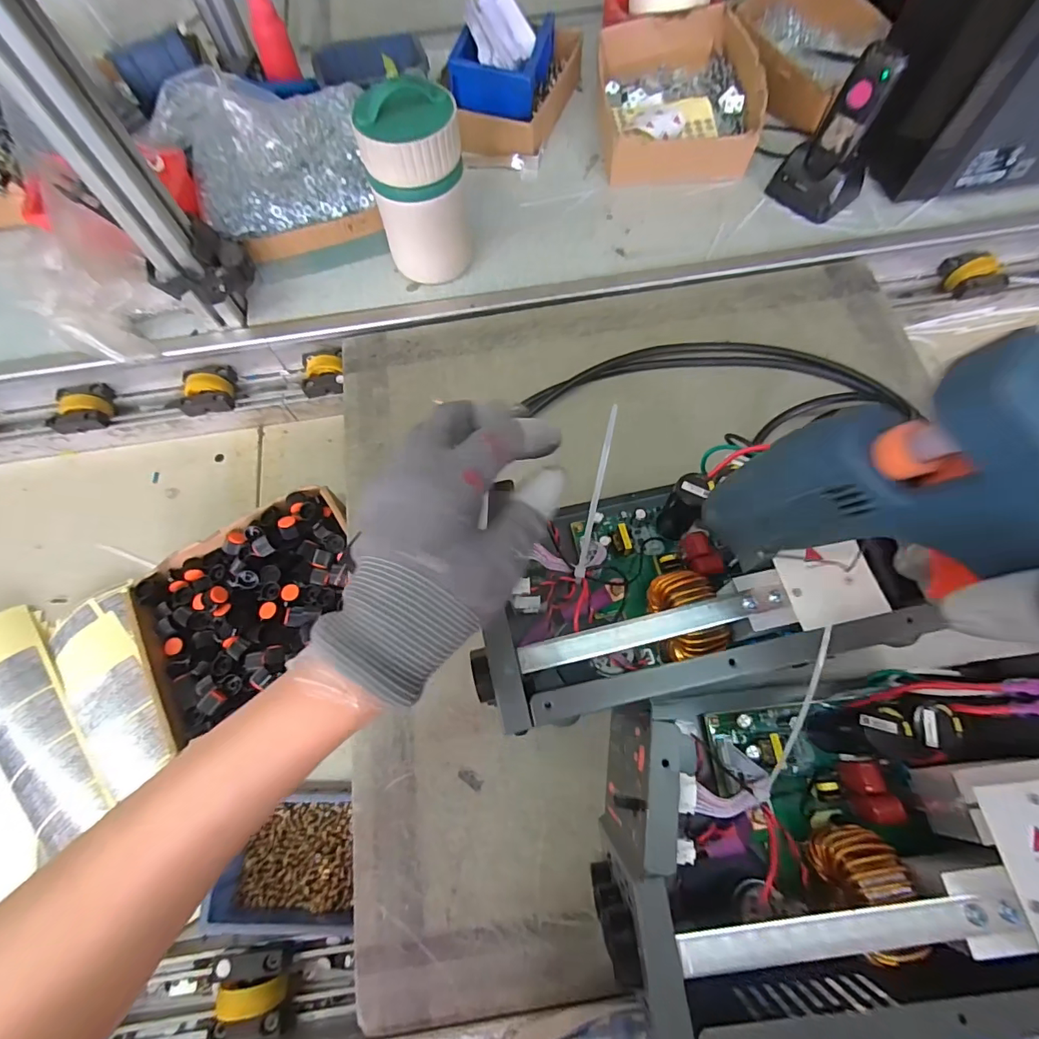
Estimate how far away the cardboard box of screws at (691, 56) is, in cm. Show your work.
Opposite edges: (692, 10), (691, 183)
True size ≈ 22.1 cm
Size in the image = √((692 - 691)² + (183 - 10)²) = 173 px
Focal length ≈ 490 px
Depth = focal length · true size / size in the image = 490 · 22.1 / 173 = 62.6 cm
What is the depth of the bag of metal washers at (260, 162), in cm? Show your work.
Opposite edges: (147, 142), (355, 142)
True size ≈ 23.5 cm
Size in the image = 355 - 147 = 208 px
Depth = focal length · true size / size in the image = 490 · 23.5 / 208 = 55.4 cm
